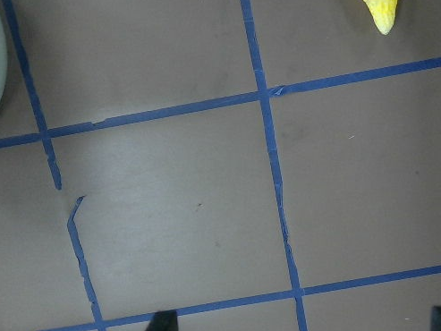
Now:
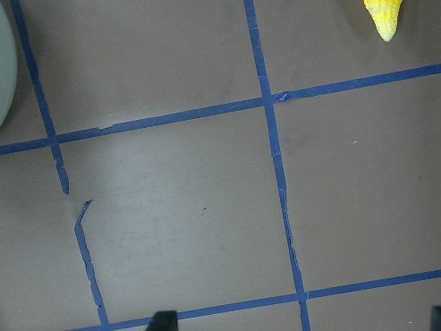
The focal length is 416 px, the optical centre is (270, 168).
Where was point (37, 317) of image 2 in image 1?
[29, 314]
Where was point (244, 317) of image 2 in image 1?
[240, 313]
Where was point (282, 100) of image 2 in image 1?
[278, 94]
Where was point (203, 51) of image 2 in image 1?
[197, 44]
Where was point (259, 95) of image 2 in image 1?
[255, 89]
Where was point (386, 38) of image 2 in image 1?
[384, 31]
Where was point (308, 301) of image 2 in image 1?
[304, 297]
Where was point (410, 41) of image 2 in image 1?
[408, 34]
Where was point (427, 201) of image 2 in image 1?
[424, 197]
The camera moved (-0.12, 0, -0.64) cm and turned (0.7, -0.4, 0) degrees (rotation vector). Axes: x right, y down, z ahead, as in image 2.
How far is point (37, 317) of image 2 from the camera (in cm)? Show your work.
Match in image 1: (29, 314)
Lens distortion: small
Corrected for the turn = (29, 314) rotated by (-0.7, 0.4, 0) degrees = (32, 319)
Disparity in x = 32 - 37 = -5 px, too small to triangulate
Depth ≈ 50.8 cm
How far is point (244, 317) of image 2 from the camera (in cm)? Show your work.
Match in image 1: (240, 313)
Lens distortion: small
Corrected for the turn = (240, 313) rotated by (-0.7, 0.4, 0) degrees = (243, 319)
Disparity in y = 319 - 317 = 2 px, too small to triangulate
Depth ≈ 50.7 cm
